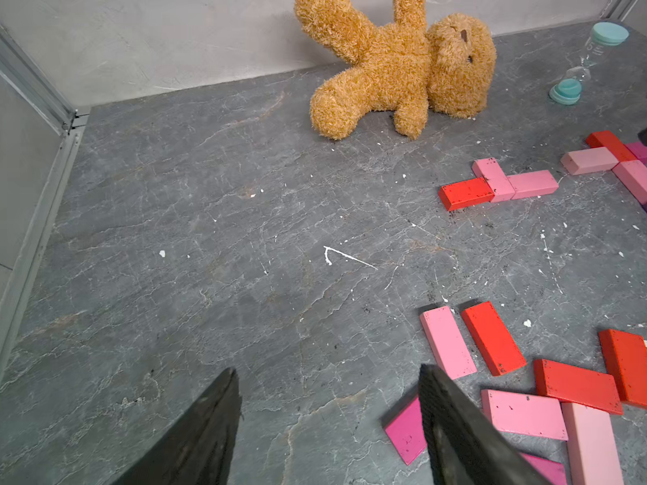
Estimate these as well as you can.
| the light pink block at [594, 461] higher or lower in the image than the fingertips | Lower. |
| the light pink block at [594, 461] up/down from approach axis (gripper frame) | 16 cm down. |
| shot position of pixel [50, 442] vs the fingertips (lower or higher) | Lower. |
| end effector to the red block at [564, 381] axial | 9 cm. |
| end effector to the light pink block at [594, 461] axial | 5 cm. |
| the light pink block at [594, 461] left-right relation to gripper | Right. |
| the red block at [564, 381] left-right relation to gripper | Right. |
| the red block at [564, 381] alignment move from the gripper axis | 20 cm right; 13 cm down. |
